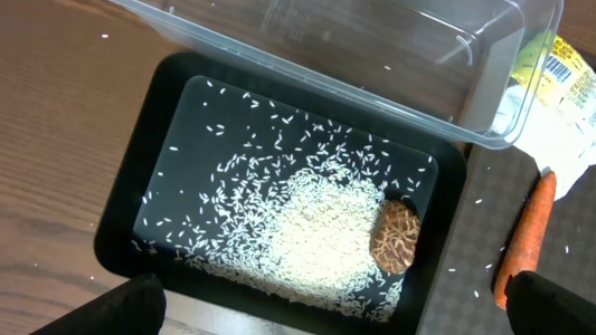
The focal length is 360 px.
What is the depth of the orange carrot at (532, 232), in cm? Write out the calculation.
True size ≈ 13.5 cm
Opposite edges: (502, 307), (555, 176)
Size in the image = √((555 - 502)² + (307 - 176)²) = 141 px
Distance from the camera = focal length × true size / size in the image = 360 × 13.5 / 141 = 34.5 cm
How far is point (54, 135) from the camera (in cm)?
31.6
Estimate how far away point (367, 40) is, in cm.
34.2
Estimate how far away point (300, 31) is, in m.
0.337
